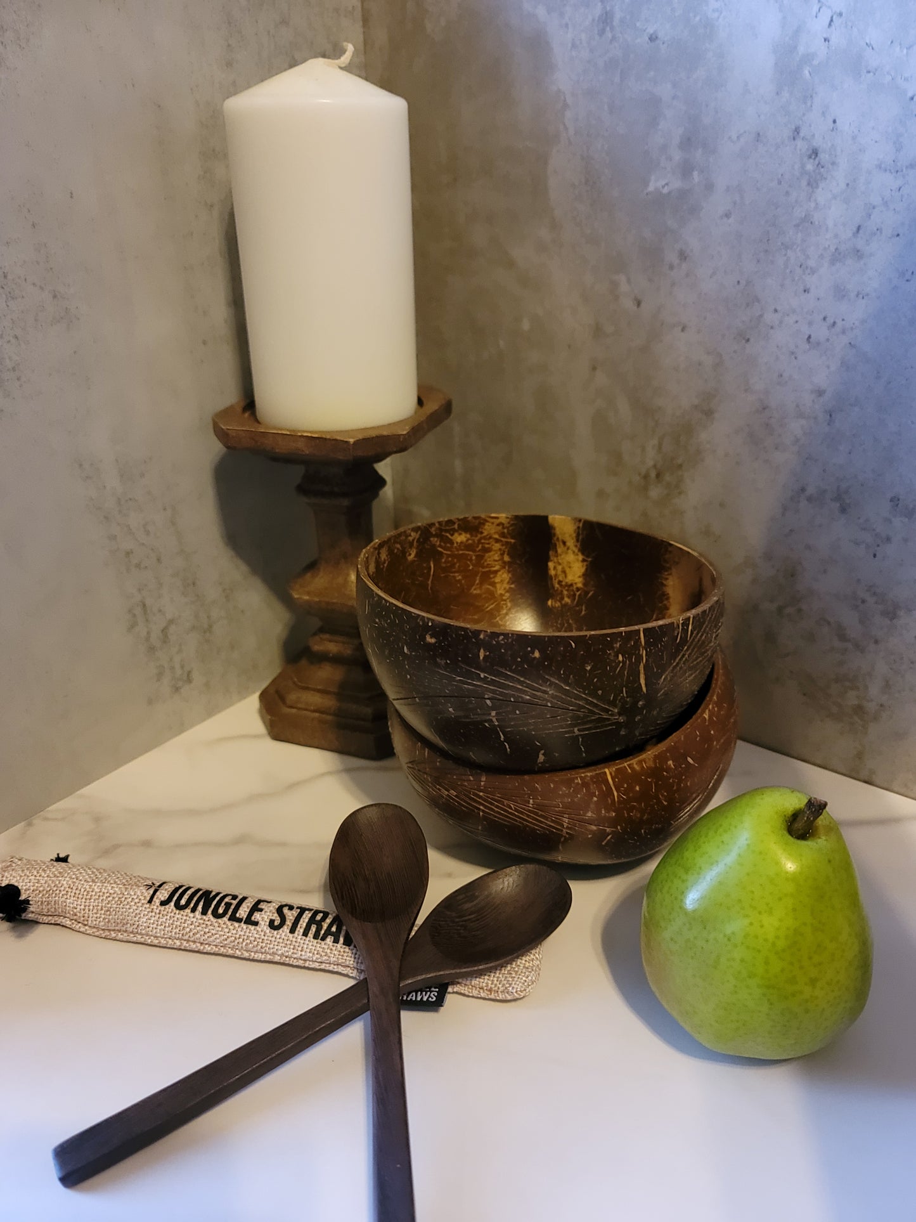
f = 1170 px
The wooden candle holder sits 19.6 inches from the camera.
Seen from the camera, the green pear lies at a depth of 13.0 inches.
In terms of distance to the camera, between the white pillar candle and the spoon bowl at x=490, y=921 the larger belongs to the white pillar candle.
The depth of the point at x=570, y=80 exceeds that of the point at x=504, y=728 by 3.5 inches.
